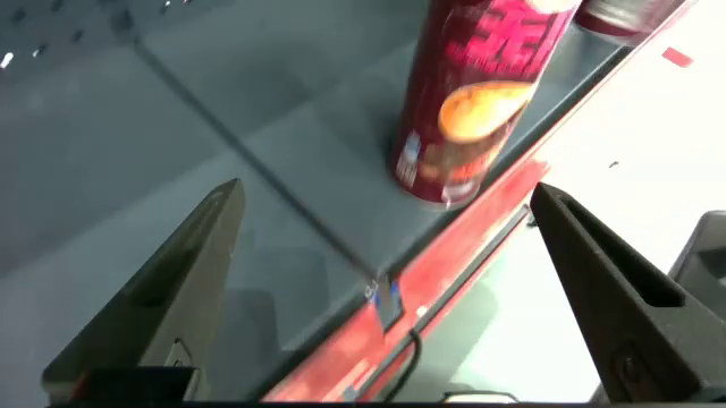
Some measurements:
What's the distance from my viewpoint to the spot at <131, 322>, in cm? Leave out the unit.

7.4

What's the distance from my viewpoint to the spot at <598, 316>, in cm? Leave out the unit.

9.2

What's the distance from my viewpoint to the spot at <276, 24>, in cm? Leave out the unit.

33.8

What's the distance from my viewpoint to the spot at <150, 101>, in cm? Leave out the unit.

27.5

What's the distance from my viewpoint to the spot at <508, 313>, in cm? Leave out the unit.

117.0

